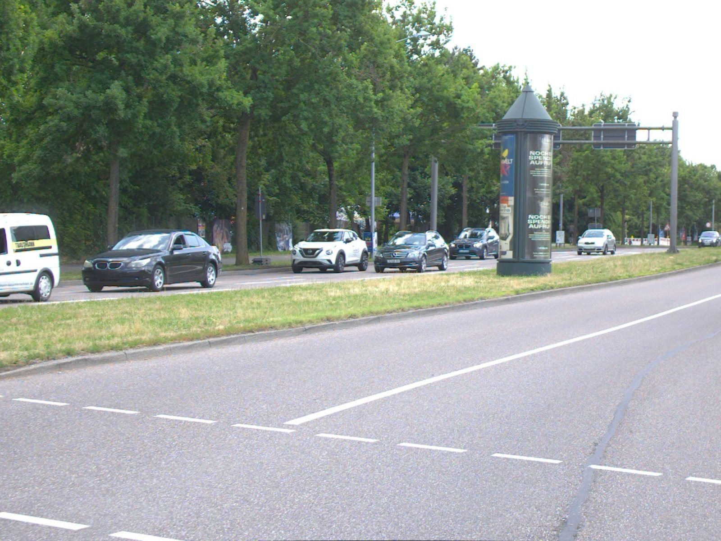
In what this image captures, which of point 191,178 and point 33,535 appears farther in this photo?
point 191,178

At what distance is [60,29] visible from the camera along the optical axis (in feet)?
148

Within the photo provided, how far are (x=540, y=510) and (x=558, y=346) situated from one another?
11.7m

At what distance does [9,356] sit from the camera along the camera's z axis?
566 inches

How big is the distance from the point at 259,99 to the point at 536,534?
41128 millimetres

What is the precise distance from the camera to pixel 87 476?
29.8 ft

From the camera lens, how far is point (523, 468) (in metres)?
10.2

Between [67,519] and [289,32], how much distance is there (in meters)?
45.3

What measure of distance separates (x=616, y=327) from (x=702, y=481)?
1487 centimetres

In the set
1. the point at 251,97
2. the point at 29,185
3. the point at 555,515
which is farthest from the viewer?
the point at 29,185

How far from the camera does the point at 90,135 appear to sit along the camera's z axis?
49.0 m

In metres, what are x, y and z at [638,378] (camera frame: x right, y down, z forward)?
(3.01, 1.15, 16.68)

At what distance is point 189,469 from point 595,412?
5033 millimetres

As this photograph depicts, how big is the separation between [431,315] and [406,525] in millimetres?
17144

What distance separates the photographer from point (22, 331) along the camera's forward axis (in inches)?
689

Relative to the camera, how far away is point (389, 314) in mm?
23501

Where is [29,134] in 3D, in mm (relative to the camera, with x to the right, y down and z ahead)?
(-10183, -4148, 47482)

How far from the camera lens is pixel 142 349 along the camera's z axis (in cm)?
1621

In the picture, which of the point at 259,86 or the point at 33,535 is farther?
the point at 259,86

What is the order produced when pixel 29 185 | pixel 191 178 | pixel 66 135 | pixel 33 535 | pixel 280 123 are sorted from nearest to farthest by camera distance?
pixel 33 535 < pixel 66 135 < pixel 29 185 < pixel 280 123 < pixel 191 178

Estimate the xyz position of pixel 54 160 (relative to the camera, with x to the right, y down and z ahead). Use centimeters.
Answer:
(-900, -322, 4546)

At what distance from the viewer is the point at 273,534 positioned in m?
7.67

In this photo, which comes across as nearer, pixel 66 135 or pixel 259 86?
pixel 66 135
